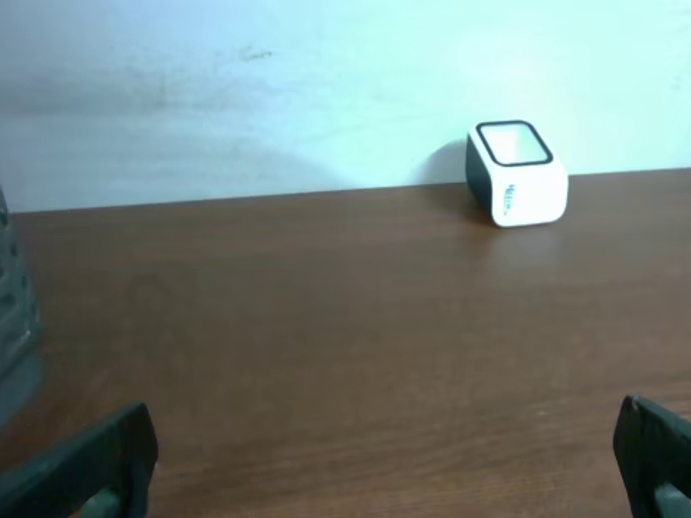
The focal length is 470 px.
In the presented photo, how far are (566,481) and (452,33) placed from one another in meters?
0.481

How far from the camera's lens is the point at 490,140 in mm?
528

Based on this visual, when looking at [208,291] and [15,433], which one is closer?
[15,433]

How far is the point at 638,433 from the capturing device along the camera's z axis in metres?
0.081

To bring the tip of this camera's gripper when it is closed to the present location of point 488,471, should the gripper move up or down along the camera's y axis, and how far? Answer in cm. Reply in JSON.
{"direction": "down", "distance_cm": 8.8}

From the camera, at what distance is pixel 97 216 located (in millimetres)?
583

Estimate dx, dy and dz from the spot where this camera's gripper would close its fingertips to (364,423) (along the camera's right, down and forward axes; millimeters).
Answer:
(5, 70, 200)

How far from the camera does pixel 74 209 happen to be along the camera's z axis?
60.4 cm

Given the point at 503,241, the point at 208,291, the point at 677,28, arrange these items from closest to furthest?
the point at 208,291
the point at 503,241
the point at 677,28

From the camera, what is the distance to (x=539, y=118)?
1.936ft

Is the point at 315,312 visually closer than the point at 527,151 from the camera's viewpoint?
Yes

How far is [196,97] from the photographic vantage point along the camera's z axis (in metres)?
0.555

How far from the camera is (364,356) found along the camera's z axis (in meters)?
0.347

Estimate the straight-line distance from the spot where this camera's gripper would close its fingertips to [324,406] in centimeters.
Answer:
22.5

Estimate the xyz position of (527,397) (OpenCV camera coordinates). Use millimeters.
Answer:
(122, 93, 303)

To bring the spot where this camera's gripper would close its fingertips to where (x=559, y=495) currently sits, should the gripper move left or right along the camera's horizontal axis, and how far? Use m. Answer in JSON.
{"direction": "right", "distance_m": 0.109}

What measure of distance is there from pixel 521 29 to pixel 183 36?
0.385m

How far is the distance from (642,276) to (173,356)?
0.414 meters

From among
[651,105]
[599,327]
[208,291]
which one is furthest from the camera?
[651,105]

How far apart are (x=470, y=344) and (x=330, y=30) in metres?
0.383

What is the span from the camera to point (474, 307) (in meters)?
0.389

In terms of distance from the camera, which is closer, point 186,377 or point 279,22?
point 186,377

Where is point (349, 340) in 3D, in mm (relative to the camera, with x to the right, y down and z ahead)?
(4, 63, 364)

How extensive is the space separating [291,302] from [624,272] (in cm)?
31.3

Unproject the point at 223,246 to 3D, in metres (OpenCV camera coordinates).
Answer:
(-0.126, -0.013, 0.503)

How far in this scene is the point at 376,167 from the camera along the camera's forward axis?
2.005ft
